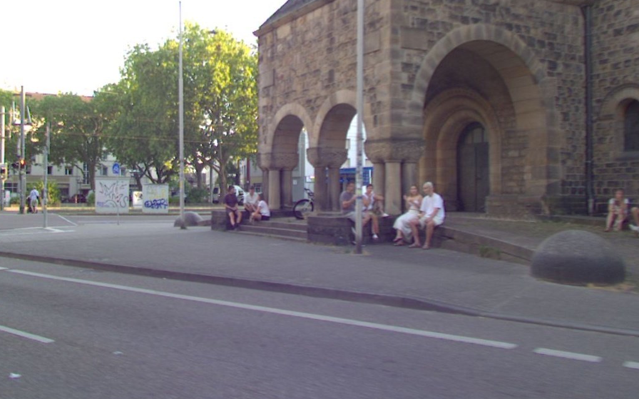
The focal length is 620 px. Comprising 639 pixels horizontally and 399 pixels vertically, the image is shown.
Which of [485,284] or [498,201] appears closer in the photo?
[485,284]

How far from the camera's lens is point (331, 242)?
14700mm

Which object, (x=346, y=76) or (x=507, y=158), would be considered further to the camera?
(x=507, y=158)

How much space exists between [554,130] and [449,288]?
10.8m

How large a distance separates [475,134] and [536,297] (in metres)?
14.4

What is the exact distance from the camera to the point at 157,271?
1128 cm

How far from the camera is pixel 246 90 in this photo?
216 feet

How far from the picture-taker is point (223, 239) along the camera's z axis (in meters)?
17.6

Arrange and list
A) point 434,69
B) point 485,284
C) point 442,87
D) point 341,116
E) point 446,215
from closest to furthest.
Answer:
point 485,284 < point 446,215 < point 434,69 < point 341,116 < point 442,87

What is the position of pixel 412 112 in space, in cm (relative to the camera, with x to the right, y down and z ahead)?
(222, -208, 1593)

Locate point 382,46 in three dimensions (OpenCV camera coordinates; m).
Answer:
(1.50, -3.69, 15.87)

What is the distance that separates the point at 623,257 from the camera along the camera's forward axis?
9996 millimetres

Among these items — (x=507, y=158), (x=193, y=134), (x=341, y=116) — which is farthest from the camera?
(x=193, y=134)

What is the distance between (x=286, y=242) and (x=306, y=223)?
1855 mm

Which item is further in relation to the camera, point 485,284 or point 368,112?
point 368,112

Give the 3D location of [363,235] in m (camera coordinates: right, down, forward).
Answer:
(0.97, 0.81, 14.96)

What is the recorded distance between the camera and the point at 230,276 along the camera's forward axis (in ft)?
34.9

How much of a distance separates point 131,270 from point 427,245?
645 cm

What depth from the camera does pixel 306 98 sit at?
61.4ft

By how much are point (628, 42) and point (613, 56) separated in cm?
51

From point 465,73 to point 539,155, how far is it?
3.28 meters

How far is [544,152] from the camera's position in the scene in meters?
18.7

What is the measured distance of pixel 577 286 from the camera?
9862 millimetres
